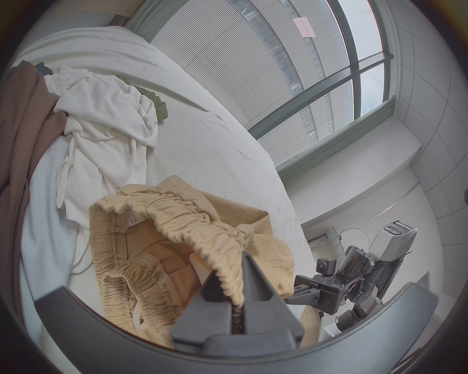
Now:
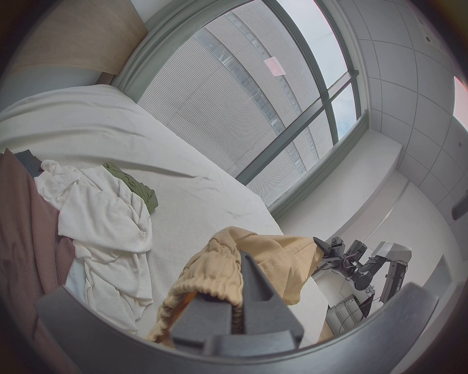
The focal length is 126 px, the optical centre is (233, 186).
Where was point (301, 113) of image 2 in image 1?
[324, 77]
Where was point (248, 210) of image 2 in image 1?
[257, 159]
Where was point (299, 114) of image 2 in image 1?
[322, 78]
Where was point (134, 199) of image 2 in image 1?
[144, 99]
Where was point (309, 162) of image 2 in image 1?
[323, 132]
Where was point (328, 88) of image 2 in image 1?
[360, 59]
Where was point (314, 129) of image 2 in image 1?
[335, 98]
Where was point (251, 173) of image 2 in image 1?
[262, 129]
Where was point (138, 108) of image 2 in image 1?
[151, 46]
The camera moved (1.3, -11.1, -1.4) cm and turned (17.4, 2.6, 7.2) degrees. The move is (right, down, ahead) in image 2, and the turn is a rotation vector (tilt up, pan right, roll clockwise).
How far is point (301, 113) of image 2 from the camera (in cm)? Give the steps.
Match in image 1: (324, 77)
Lens distortion: too large to triangulate
Depth by eye ≈ 136.1 cm
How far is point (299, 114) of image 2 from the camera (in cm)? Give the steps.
Match in image 1: (322, 78)
Lens distortion: too large to triangulate
Depth by eye ≈ 136.6 cm
